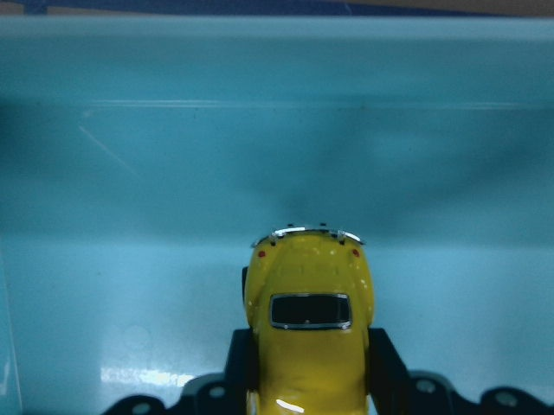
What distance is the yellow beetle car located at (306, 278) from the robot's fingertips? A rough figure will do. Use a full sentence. Distance from the claw tips to the yellow beetle car located at (306, 278) is estimated at 4 cm.
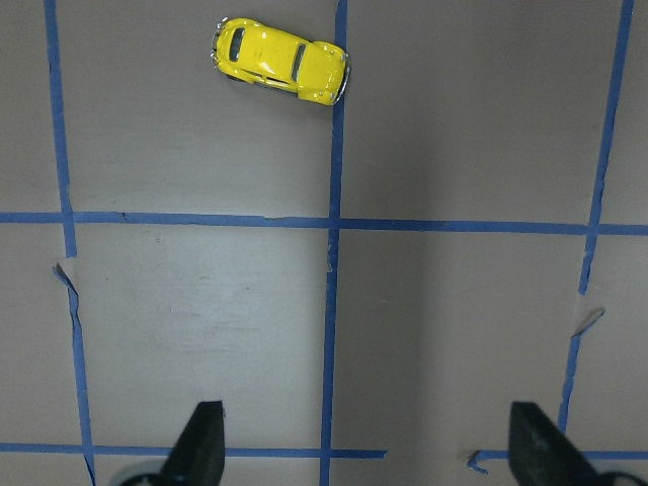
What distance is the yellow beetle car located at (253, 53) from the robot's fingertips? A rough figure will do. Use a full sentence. Distance from the claw tips to the yellow beetle car located at (253, 53) is estimated at 31 cm.
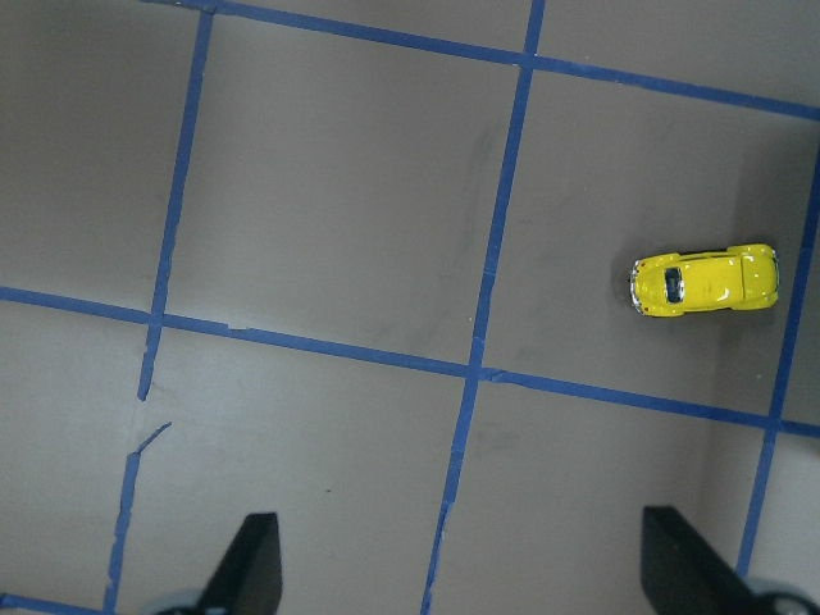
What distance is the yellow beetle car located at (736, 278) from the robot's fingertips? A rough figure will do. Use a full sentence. Distance from the claw tips to the yellow beetle car located at (736, 278) is estimated at 35 cm.
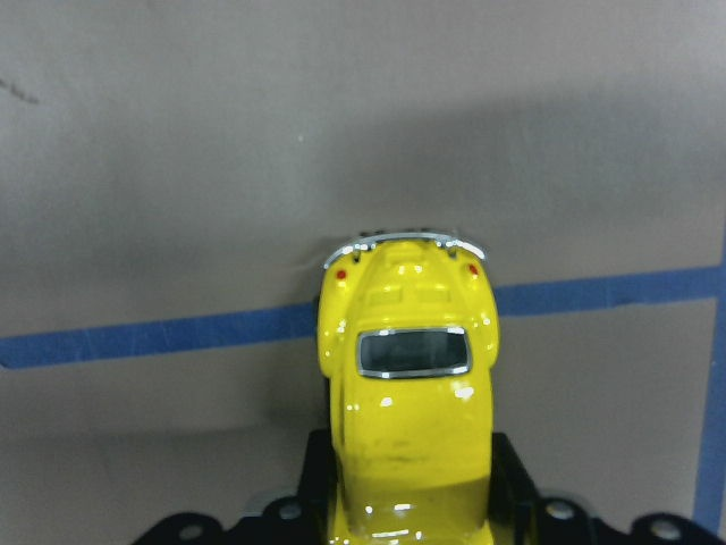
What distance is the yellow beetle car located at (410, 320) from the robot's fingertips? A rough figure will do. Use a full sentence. Distance from the claw tips to the yellow beetle car located at (410, 320) is estimated at 6 cm.
